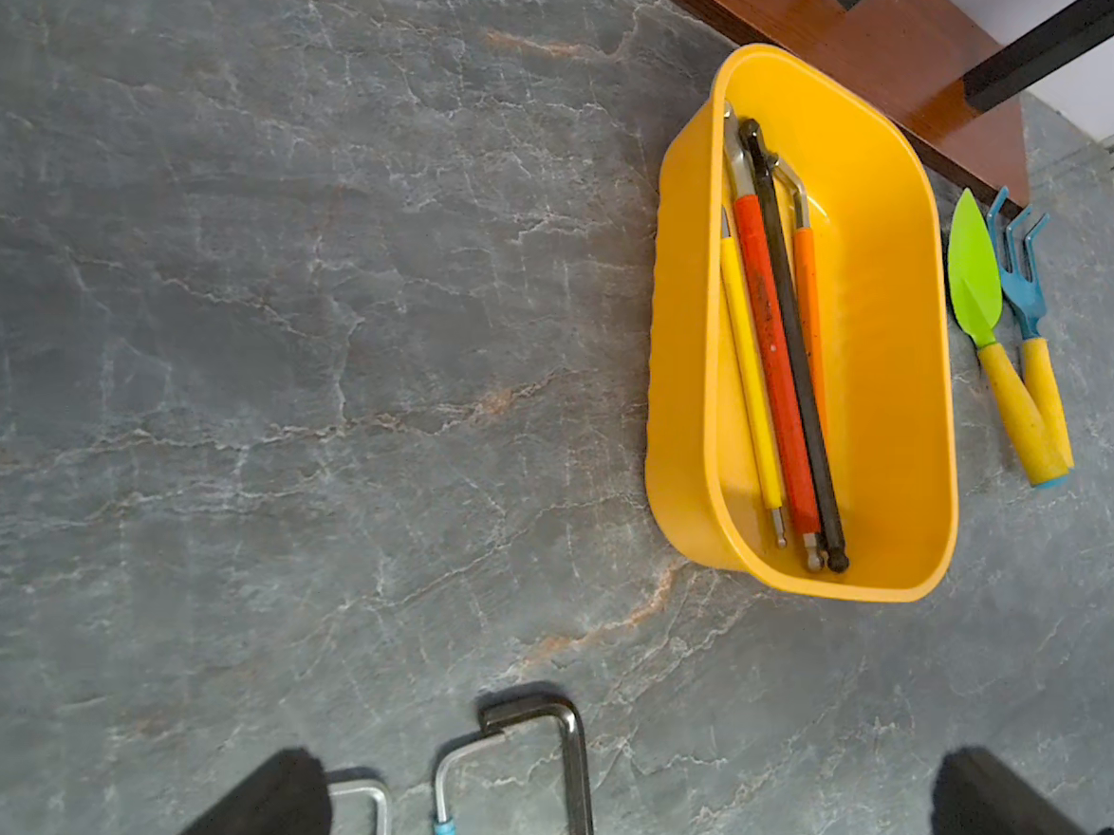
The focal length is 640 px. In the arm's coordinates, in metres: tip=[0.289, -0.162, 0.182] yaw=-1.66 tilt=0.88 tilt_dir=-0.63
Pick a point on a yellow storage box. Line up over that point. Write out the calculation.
Yellow storage box: at (881, 283)
Going straight down, the gripper lands at: (372, 673)
Gap right in the picture ≈ 0.256 m
Gap up in the picture ≈ 0.191 m
Picture right, in the arm's axes = (cos(yaw), sin(yaw)) = (cos(-1.66), sin(-1.66)) = (-0.089, -0.996)
Picture up, in the arm's axes = (-sin(yaw), cos(yaw)) = (0.996, -0.089)
Move = gap right * picture right + gap up * picture up = 0.256 * (-0.089, -0.996) + 0.191 * (0.996, -0.089) = (0.167, -0.272) m
New position = tip + move = (0.289, -0.162) + (0.167, -0.272) = (0.456, -0.434) m
Length of the move = sqrt(0.167^2 + (-0.272)^2) = 0.319 m
Lined up already (within 0.02 m)? 0.319 >= 0.02, so no
